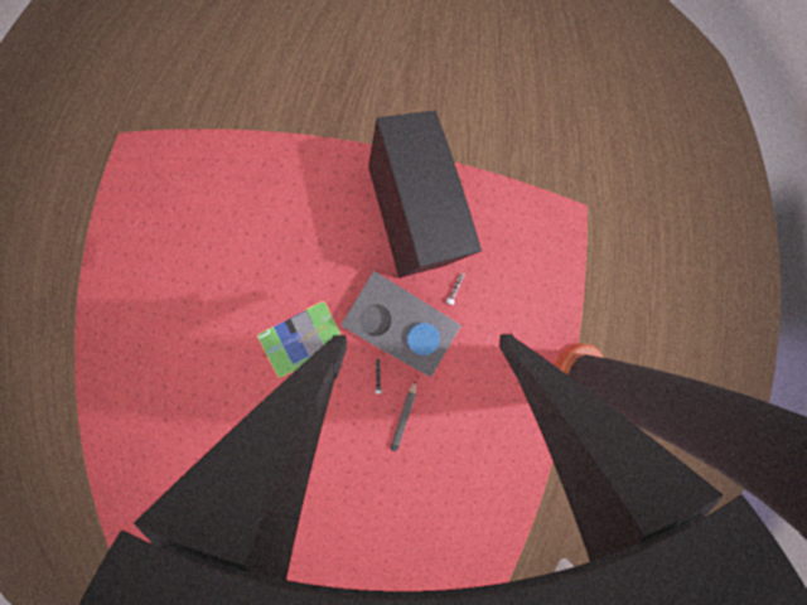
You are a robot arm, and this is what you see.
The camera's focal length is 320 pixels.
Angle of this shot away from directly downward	10°
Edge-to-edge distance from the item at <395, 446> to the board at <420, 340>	12 millimetres
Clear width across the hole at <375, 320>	34 millimetres
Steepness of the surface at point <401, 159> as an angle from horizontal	0°
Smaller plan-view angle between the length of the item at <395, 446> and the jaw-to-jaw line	73°
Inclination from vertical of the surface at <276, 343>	90°
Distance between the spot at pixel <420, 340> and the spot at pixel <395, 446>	130 millimetres
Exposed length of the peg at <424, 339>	9 millimetres
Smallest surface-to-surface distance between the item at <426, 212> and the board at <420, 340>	9 millimetres
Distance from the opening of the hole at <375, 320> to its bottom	13 millimetres
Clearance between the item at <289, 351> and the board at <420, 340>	5 millimetres
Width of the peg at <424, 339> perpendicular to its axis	34 millimetres
